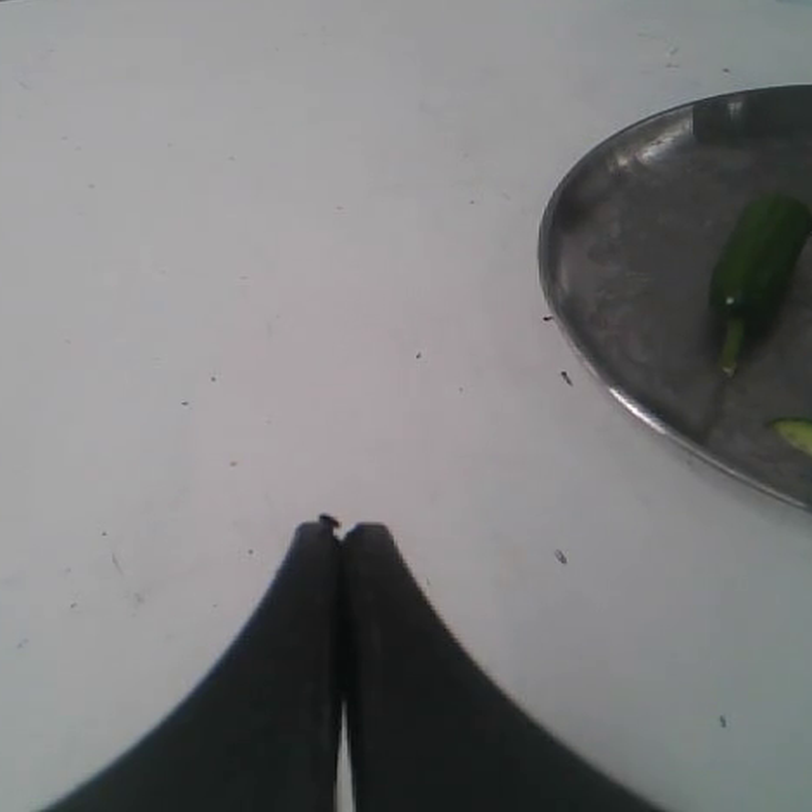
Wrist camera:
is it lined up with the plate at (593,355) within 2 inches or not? No.
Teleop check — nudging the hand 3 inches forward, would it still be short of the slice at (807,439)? Yes.
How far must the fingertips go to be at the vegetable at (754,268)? 9.9 inches.
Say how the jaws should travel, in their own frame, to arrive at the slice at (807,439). Right by 5.9 inches / down by 1.9 inches / forward by 5.7 inches.
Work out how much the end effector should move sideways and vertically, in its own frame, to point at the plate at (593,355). Right by 3.6 inches / down by 1.3 inches.
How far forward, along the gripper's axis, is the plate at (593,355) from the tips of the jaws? 7.2 inches.
